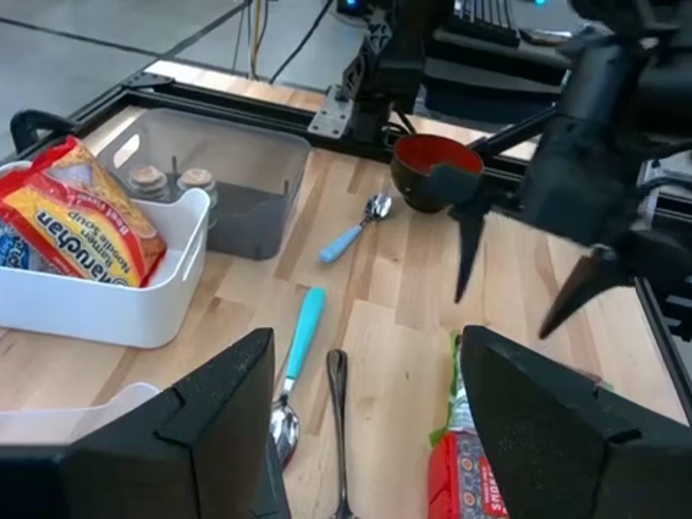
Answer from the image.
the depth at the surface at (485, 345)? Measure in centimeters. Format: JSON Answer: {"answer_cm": 9.5}
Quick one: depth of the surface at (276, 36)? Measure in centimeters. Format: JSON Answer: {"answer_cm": 315.0}
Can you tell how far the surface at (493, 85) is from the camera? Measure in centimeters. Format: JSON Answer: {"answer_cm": 109.4}
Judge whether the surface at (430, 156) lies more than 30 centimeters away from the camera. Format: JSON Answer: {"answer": true}
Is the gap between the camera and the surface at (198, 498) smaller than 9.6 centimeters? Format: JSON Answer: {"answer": true}
